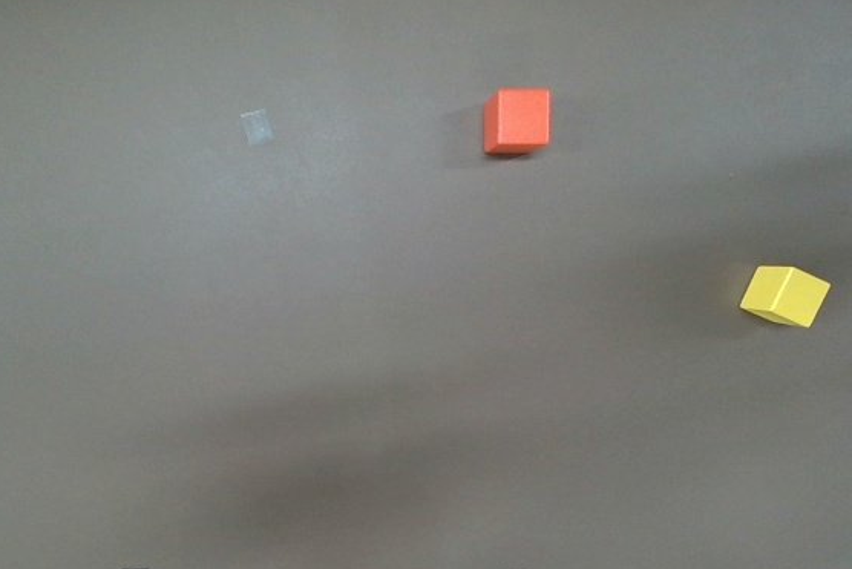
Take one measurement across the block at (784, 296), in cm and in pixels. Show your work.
Actual size: about 5.5 cm
Edge pixels: (773, 321), (797, 269)
Size in pixels = sqrt((797 - 773)^2 + (321 - 269)^2) = 57 px
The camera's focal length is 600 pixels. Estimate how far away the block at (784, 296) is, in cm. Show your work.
Distance from the camera = focal length * actual size / size in pixels = 600 * 5.5 / 57 = 57.9 cm
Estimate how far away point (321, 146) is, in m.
0.577
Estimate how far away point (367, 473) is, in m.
0.644
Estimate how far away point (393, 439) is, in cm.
63.9
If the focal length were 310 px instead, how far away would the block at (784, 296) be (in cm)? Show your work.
Distance from the camera = focal length * actual size / size in pixels = 310 * 5.5 / 57 = 29.9 cm
